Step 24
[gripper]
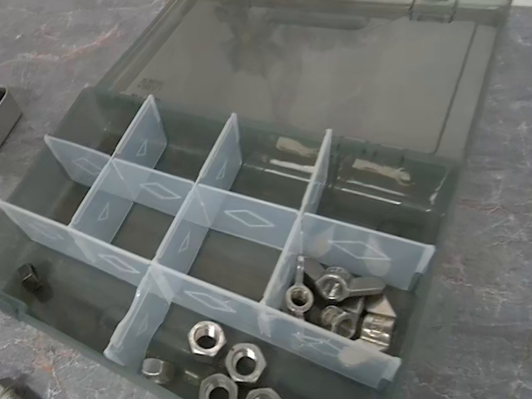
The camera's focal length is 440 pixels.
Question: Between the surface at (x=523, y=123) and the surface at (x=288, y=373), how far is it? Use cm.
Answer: about 24.6 centimeters

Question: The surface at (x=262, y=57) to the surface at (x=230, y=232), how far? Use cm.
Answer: about 19.0 centimeters

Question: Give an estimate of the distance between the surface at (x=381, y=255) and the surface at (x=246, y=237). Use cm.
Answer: about 9.3 centimeters

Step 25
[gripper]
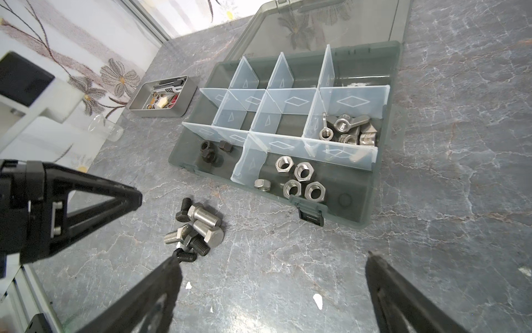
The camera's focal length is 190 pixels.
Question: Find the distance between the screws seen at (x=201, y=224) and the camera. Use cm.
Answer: about 27.6 centimeters

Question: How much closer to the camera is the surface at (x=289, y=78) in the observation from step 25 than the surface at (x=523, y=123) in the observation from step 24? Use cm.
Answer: 9.2 centimeters

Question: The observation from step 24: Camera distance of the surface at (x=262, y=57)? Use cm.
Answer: about 46.4 centimeters

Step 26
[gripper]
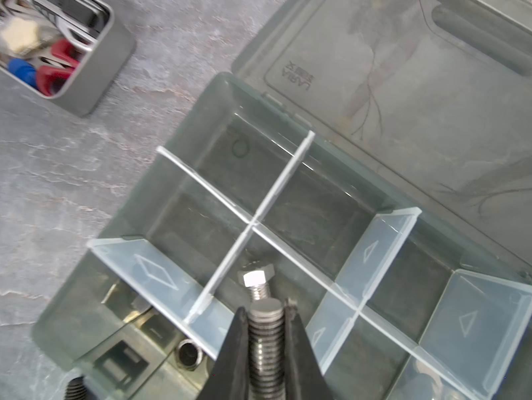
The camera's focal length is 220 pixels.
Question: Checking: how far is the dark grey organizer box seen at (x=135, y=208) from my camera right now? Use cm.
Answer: about 15.2 centimeters

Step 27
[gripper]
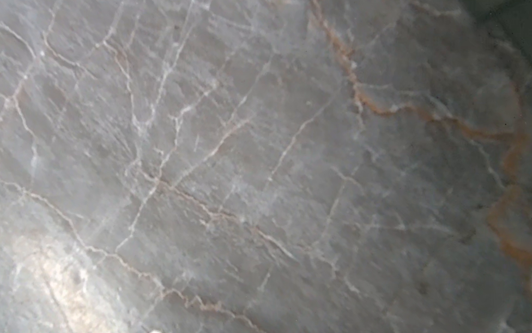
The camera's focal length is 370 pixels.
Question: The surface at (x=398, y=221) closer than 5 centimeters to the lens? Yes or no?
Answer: no

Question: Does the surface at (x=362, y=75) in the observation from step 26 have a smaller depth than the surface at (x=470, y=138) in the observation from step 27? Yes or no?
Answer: no

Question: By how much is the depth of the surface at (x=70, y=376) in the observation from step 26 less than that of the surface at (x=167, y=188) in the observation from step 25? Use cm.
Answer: 18.3 centimeters

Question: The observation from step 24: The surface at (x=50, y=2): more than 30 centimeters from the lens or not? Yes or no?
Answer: yes

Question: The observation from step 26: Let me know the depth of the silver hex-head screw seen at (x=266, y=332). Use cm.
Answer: about 8.2 centimeters

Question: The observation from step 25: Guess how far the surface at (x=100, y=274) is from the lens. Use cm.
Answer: about 35.1 centimeters

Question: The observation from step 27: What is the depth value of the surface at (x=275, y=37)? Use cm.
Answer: about 9.9 centimeters

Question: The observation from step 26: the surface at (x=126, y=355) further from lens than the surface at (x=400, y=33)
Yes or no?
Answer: no

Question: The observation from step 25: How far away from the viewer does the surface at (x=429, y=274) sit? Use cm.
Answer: about 16.4 centimeters

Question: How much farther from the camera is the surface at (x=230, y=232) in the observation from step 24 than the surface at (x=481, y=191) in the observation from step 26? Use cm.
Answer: 16.4 centimeters

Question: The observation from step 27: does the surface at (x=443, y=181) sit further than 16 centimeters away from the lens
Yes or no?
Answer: no

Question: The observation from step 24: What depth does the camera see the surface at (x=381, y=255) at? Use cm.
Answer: about 29.8 centimeters

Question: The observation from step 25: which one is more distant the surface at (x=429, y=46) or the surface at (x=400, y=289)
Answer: the surface at (x=429, y=46)

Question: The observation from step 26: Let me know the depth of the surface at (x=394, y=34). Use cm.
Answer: about 19.7 centimeters

